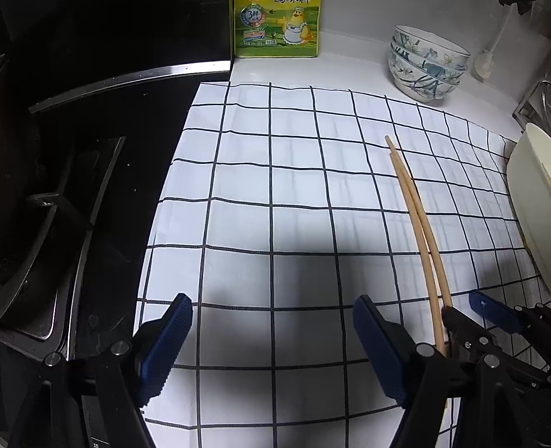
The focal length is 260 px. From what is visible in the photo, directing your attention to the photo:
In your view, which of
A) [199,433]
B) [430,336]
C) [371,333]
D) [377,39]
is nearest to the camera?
[371,333]

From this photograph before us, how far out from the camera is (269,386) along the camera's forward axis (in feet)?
0.45

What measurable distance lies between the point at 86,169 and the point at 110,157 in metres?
0.03

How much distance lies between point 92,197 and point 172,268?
121 millimetres

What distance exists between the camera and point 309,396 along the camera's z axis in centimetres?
13.4

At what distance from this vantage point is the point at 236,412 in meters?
0.12

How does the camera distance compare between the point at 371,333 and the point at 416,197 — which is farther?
the point at 416,197

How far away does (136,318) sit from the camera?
0.14m

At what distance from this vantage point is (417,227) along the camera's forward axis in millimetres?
199

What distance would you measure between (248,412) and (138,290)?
4.27 inches

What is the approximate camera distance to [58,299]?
141 millimetres

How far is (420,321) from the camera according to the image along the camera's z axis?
16.1 centimetres

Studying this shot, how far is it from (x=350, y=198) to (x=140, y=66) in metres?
0.34

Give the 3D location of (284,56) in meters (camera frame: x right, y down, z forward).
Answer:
(0.015, -0.252, 0.325)

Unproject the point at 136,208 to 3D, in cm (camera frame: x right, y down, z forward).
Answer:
(-11.7, -1.3, 19.3)

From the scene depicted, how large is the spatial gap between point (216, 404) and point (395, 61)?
1.393 ft

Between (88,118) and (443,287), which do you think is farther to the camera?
(88,118)

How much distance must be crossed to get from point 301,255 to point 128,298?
0.13 metres

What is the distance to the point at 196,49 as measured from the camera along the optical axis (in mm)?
275

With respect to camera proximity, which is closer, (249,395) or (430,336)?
(249,395)

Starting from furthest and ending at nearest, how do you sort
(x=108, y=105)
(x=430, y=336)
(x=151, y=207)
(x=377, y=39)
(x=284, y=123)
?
(x=377, y=39) > (x=108, y=105) > (x=284, y=123) > (x=151, y=207) > (x=430, y=336)

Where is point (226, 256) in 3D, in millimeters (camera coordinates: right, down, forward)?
(-33, 22, 170)

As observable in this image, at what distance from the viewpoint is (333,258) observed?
181 mm
